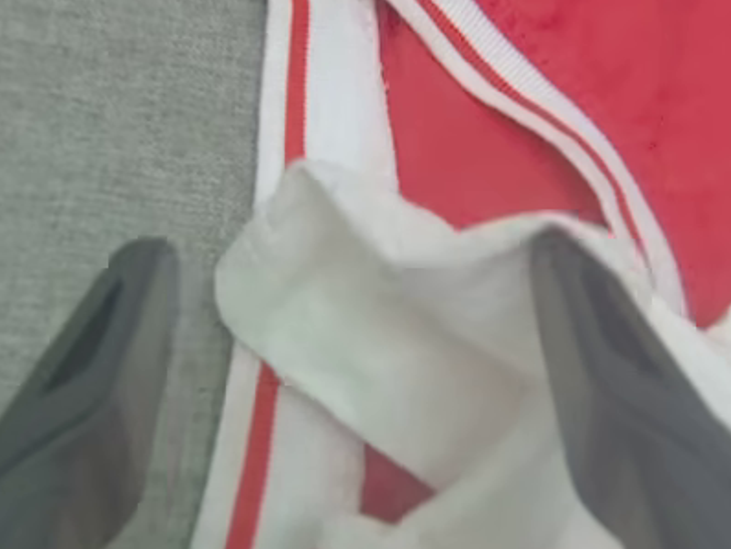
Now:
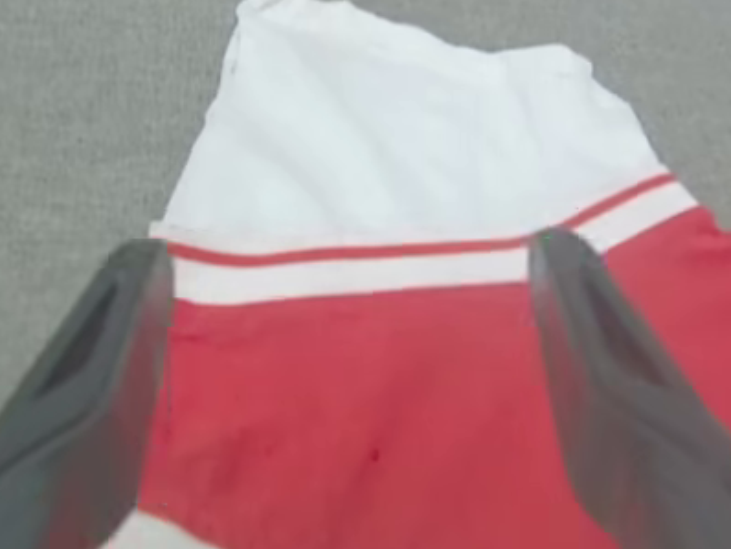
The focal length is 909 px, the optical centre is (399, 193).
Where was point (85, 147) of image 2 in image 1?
out of view
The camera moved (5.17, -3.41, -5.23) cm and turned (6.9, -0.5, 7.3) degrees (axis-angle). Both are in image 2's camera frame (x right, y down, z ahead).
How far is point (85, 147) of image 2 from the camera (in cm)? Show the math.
Match in image 1: out of view, so can't triangulate
Depth ~ 26.4 cm
